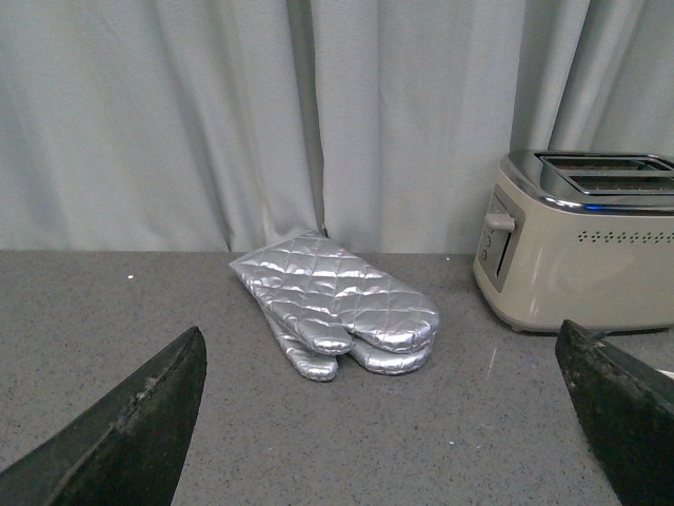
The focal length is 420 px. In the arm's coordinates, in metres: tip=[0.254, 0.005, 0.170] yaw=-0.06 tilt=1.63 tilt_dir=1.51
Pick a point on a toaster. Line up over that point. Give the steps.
Toaster: at (576, 247)
Spot straight below the gripper: below the image
Gap right in the image ≈ 0.247 m
Gap up in the image ≈ 0.312 m
Image right, in the arm's axes = (cos(yaw), sin(yaw)) = (cos(-0.06), sin(-0.06)) = (0.998, -0.060)
Image up, in the arm's axes = (-sin(yaw), cos(yaw)) = (0.060, 0.998)
Move = gap right * image right + gap up * image up = 0.247 * (0.998, -0.060) + 0.312 * (0.060, 0.998) = (0.265, 0.297) m
Target = tip + move = (0.254, 0.005) + (0.265, 0.297) = (0.519, 0.302) m
Distance to move = sqrt(0.265^2 + 0.297^2) = 0.398 m
Lined up already (within 0.02 m)? 0.398 >= 0.02, so no
